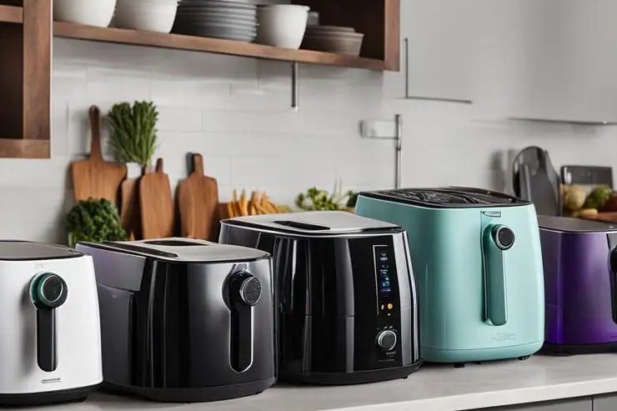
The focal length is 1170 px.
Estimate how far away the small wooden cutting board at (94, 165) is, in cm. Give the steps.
Edges: (100, 110), (71, 194)
Physical size ≈ 24.5 cm
Size in pixels = √((100 - 71)² + (194 - 110)²) = 89 px
Depth = focal length · physical size / size in pixels = 1170 · 24.5 / 89 = 322.1 cm
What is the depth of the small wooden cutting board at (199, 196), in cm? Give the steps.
Edges: (197, 152), (197, 238)
Physical size ≈ 25.0 cm
Size in pixels = 238 - 152 = 86 px
Depth = focal length · physical size / size in pixels = 1170 · 25.0 / 86 = 340.1 cm
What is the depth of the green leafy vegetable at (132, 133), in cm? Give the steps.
Edges: (141, 100), (142, 167)
Physical size ≈ 18.7 cm
Size in pixels = √((142 - 141)² + (167 - 100)²) = 67 px
Depth = focal length · physical size / size in pixels = 1170 · 18.7 / 67 = 326.6 cm
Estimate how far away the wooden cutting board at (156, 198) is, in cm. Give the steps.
Edges: (157, 158), (163, 237)
Physical size ≈ 22.5 cm
Size in pixels = √((163 - 157)² + (237 - 158)²) = 79 px
Depth = focal length · physical size / size in pixels = 1170 · 22.5 / 79 = 333.2 cm
